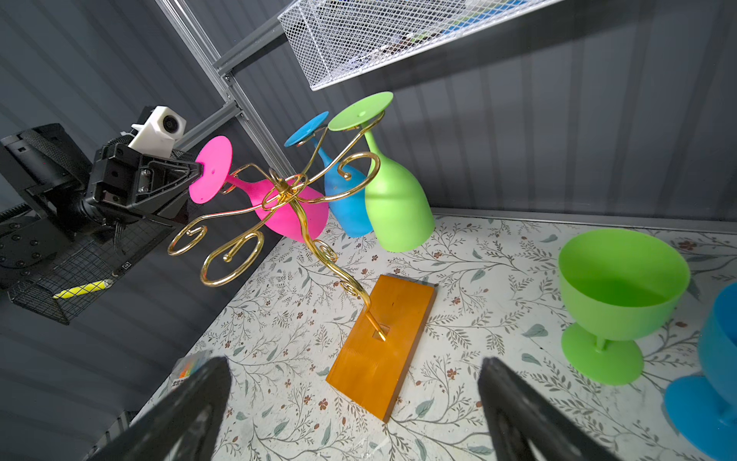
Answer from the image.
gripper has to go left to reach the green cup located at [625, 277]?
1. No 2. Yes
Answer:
1
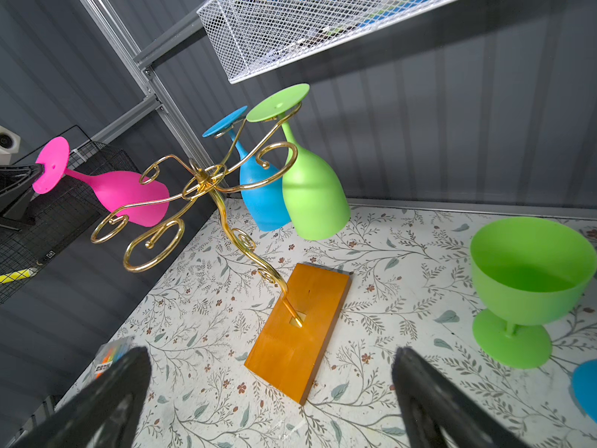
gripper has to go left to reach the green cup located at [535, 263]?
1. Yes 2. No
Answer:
2
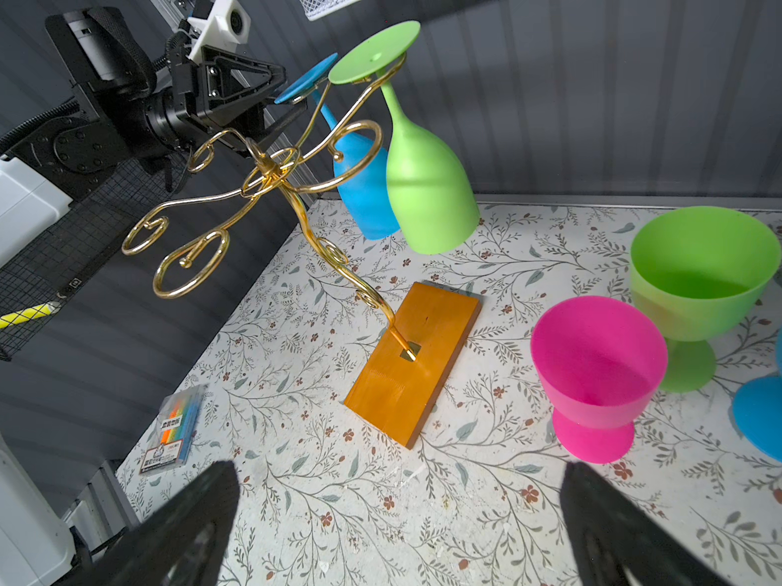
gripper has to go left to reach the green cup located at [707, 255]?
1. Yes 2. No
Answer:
2
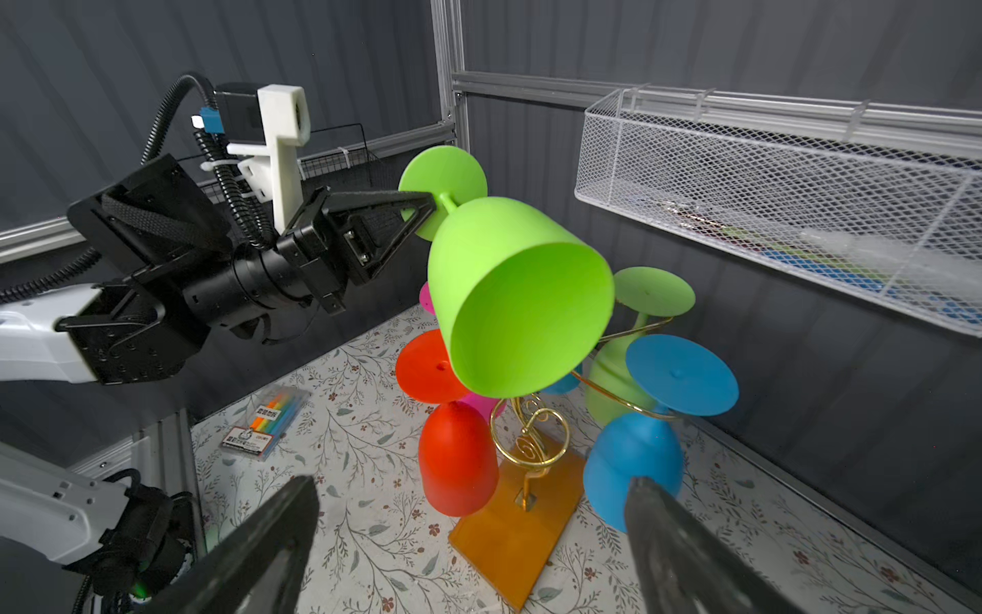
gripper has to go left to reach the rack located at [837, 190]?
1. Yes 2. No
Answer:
2
